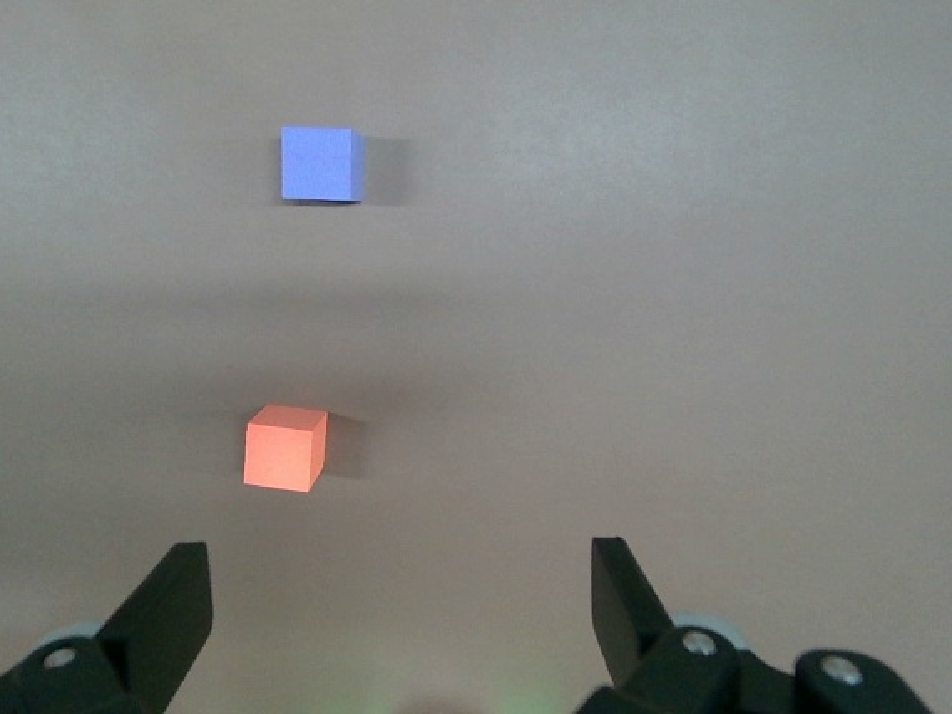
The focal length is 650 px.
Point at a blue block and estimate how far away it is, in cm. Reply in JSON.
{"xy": [323, 161], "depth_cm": 54.5}
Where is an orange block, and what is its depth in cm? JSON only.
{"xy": [285, 437], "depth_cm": 59.2}
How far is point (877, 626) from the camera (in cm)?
65.4
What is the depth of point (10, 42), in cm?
60.1
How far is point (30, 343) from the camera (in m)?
0.654
